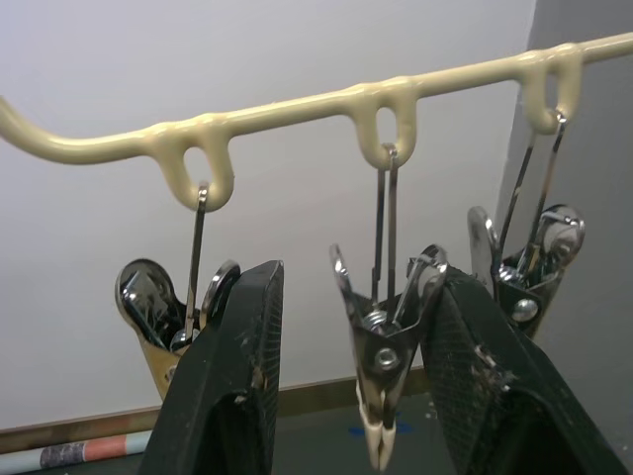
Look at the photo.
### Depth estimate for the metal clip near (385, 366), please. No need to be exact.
Roughly 3 in from the viewpoint.

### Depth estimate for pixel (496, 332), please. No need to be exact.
Roughly 3 in from the viewpoint.

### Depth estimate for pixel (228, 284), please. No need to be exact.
Roughly 3 in from the viewpoint.

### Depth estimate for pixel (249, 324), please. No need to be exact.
Roughly 3 in from the viewpoint.

